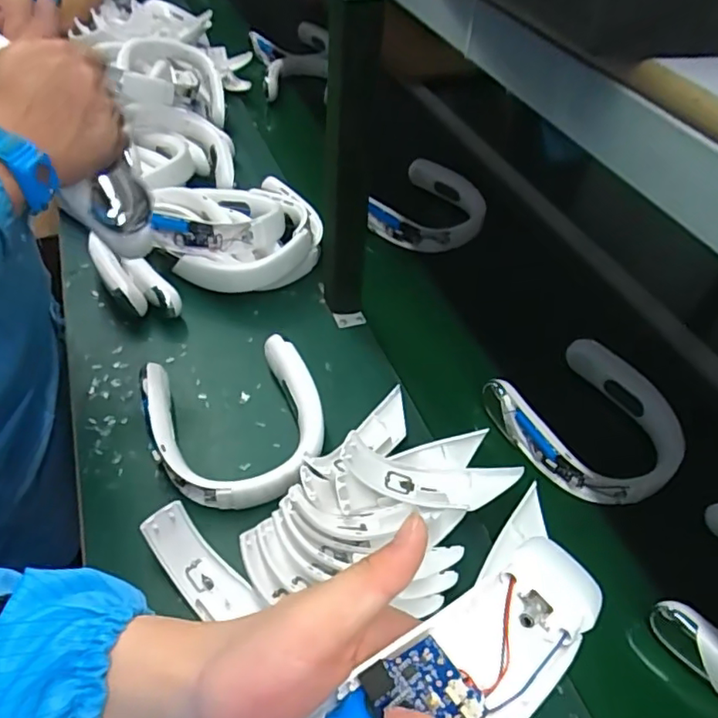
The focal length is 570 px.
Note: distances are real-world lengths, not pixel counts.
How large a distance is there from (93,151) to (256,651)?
0.403 meters

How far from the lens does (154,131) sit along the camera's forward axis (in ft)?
3.346

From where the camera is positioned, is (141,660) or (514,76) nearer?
(141,660)

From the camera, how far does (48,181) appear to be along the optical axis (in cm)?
40.2

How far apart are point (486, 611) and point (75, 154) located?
432 mm

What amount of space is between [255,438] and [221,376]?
0.323 feet

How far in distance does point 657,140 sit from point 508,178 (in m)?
0.762

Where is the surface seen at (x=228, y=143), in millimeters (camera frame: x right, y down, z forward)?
(-239, -393, 1040)

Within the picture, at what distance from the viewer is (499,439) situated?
0.695m

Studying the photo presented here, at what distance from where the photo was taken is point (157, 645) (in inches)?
8.02

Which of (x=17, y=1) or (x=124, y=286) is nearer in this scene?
(x=17, y=1)

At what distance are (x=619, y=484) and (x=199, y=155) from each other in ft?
2.779

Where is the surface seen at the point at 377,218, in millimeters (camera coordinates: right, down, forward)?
(31, -230, 933)

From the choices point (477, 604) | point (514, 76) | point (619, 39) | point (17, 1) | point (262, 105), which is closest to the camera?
point (477, 604)

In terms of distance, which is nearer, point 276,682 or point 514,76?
point 276,682

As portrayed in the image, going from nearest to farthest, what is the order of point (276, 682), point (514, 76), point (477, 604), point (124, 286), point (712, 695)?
1. point (276, 682)
2. point (477, 604)
3. point (514, 76)
4. point (712, 695)
5. point (124, 286)

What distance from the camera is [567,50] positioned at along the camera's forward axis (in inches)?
12.69

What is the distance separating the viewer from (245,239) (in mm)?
791

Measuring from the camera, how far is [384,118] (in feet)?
4.353

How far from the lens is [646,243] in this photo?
6.636 ft

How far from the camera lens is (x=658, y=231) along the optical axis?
1948 mm

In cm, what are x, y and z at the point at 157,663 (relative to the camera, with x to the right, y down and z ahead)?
(-7.0, 10.7, 19.8)

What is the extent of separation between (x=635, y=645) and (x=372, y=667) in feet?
1.572
